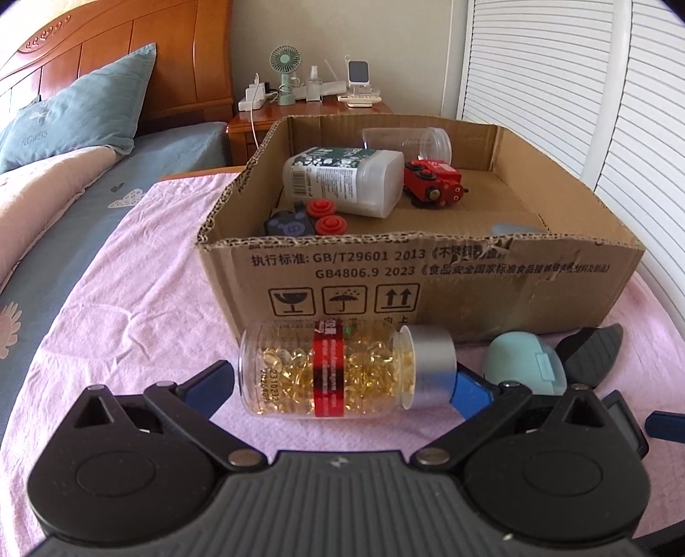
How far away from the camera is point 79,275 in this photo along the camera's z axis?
13.96 inches

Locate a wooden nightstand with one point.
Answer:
[308,112]

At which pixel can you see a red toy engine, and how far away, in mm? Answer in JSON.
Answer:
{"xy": [433, 182], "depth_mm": 247}

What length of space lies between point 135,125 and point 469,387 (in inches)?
39.91

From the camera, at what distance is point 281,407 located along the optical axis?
0.129m

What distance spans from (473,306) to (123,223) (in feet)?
1.119

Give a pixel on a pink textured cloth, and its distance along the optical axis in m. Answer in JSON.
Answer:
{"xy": [141, 309], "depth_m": 0.200}

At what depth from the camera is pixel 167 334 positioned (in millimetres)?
186

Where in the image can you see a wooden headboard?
(107,56)

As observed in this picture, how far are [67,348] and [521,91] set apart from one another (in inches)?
40.92

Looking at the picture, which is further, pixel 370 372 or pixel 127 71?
pixel 127 71

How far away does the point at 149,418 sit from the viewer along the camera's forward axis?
8.0cm

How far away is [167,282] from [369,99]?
892 mm

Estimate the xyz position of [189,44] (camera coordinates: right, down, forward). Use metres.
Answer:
(-0.472, -0.771, 0.710)

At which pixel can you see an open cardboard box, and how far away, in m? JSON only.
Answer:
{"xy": [428, 274], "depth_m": 0.136}

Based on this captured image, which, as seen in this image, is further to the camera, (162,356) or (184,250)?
(184,250)

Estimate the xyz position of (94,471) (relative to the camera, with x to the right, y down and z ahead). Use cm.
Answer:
(-5.0, 3.8, 4.3)

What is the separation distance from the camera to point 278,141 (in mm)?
267

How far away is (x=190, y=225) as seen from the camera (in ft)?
0.909

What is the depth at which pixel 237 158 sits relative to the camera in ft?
2.690

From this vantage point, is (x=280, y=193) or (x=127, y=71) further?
(x=127, y=71)

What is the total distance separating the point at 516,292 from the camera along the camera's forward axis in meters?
0.145

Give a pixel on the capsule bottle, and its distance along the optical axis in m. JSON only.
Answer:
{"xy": [343, 373], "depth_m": 0.122}
